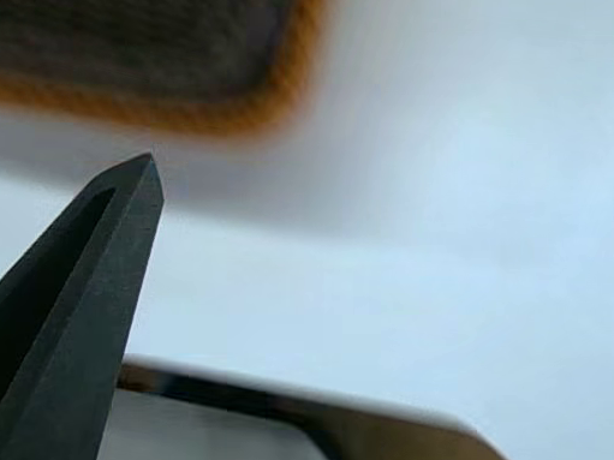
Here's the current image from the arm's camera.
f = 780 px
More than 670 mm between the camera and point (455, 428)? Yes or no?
no
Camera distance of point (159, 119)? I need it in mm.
374
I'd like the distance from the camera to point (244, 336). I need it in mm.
413
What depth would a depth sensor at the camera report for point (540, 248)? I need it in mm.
393
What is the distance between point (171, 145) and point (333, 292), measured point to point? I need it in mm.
124
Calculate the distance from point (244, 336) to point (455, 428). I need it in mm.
119
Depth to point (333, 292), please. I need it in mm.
408
